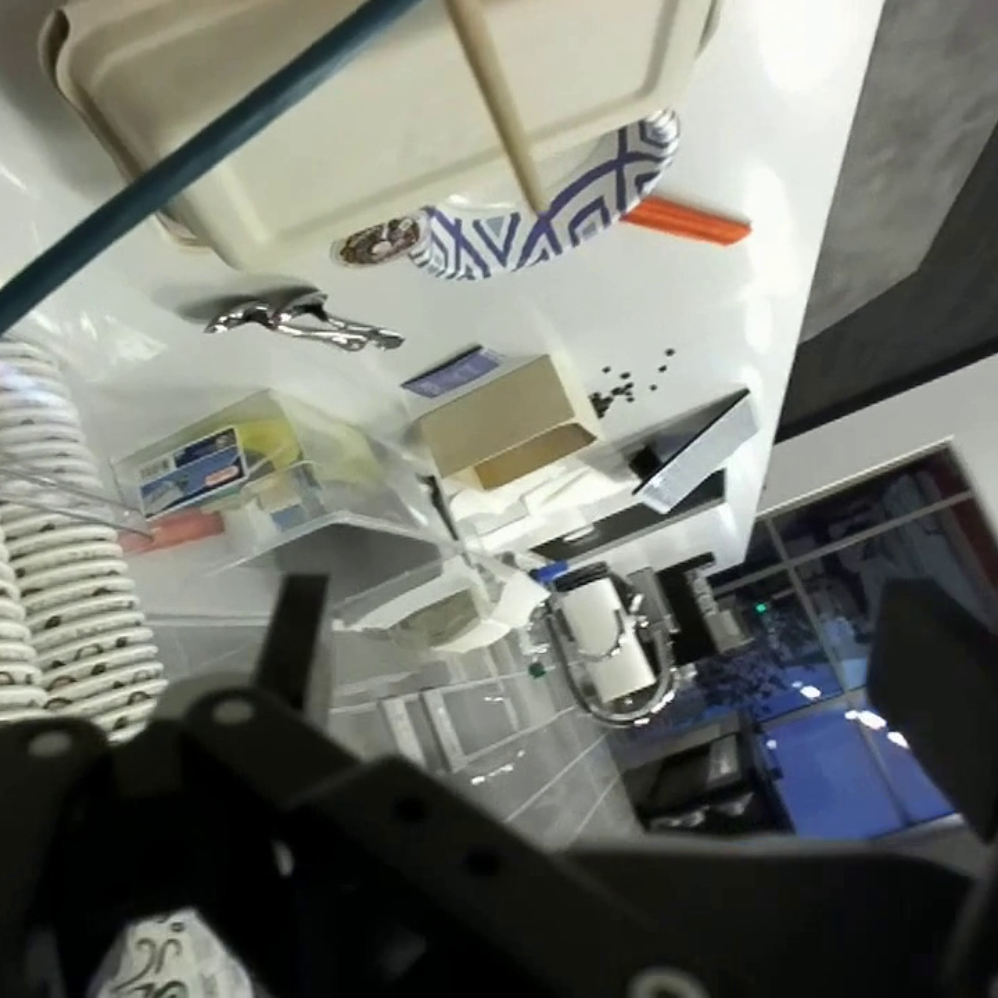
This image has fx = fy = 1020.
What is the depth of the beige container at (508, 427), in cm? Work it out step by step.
Real size ≈ 13.7 cm
Edges: (435, 464), (579, 392)
Size in the image = √((579 − 435)² + (464 − 392)²) = 161 px
Distance from the camera = focal length × real size / size in the image = 1020 × 13.7 / 161 = 86.8 cm
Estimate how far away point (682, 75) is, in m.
0.379
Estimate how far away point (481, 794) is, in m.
1.402
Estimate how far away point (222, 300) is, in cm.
55.8
